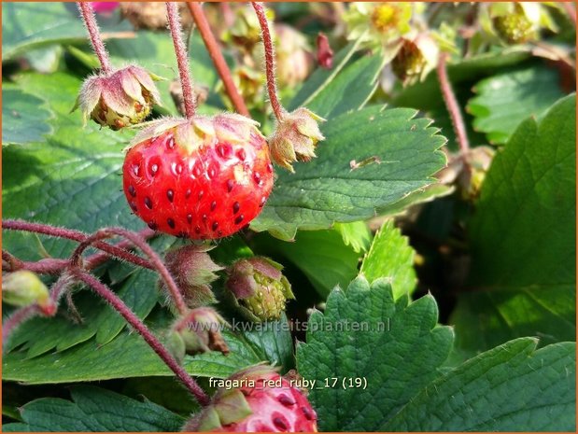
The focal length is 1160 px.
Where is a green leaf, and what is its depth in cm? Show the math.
Pixel: (359, 185)
Endpoints: (253, 228), (434, 129)
Span in the image = sqrt((434 - 253)^2 + (228 - 129)^2) = 206 px
Physical span ≈ 3.5 cm
Distance = focal length * physical span / span in the image = 1160 * 3.5 / 206 = 19.7 cm
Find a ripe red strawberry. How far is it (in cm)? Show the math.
Pixel: (199, 175)
Endpoints: (124, 183), (272, 166)
Span in the image = sqrt((272 - 124)^2 + (183 - 166)^2) = 149 px
Physical span ≈ 2.3 cm
Distance = focal length * physical span / span in the image = 1160 * 2.3 / 149 = 17.9 cm
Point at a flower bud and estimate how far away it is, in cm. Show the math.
Pixel: (119, 97)
Endpoints: (73, 107), (156, 89)
Span in the image = sqrt((156 - 73)^2 + (107 - 89)^2) = 85 px
Physical span ≈ 1.4 cm
Distance = focal length * physical span / span in the image = 1160 * 1.4 / 85 = 19.1 cm
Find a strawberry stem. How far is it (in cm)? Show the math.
Pixel: (142, 332)
Endpoints: (78, 268), (208, 401)
Span in the image = sqrt((208 - 78)^2 + (401 - 268)^2) = 186 px
Physical span ≈ 2.7 cm
Distance = focal length * physical span / span in the image = 1160 * 2.7 / 186 = 16.8 cm
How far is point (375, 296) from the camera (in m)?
0.181
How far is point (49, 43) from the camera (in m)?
0.230
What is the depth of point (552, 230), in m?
0.215
